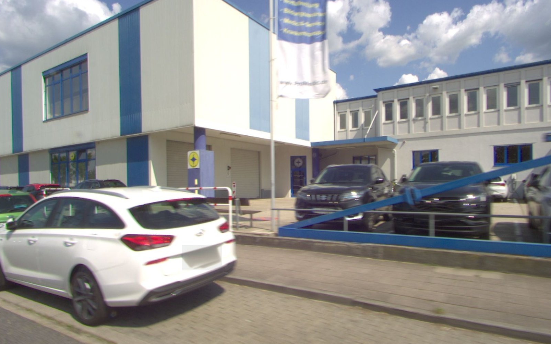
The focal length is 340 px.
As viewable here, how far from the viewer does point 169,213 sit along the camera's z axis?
4.41m

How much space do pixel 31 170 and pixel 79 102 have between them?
8347 mm

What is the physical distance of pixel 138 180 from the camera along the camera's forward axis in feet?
62.0

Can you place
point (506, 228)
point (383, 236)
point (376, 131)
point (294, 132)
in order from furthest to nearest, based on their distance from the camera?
point (376, 131) → point (294, 132) → point (506, 228) → point (383, 236)

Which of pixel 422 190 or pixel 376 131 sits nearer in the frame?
pixel 422 190

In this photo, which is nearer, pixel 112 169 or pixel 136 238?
pixel 136 238

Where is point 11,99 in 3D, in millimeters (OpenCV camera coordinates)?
(-21424, -5608, 28268)

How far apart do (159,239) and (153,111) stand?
1538 cm

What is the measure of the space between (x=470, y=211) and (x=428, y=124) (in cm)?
1878

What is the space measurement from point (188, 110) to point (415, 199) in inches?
505

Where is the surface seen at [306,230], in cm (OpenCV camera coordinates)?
(63, 114, 679)

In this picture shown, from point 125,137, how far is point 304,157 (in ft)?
43.2

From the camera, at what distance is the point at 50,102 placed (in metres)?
25.1

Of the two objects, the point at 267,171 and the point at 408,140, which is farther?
the point at 267,171

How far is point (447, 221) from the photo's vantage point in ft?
19.4

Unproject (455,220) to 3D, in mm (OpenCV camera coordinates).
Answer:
(3192, 823, 5845)

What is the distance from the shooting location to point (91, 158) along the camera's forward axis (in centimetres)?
2458

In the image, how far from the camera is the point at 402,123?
2382 cm

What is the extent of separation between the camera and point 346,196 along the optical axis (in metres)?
7.31

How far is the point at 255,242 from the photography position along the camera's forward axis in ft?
23.8

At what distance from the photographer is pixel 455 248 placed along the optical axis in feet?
17.5

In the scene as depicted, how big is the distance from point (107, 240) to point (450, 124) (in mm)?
23034

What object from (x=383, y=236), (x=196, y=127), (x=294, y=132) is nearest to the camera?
(x=383, y=236)
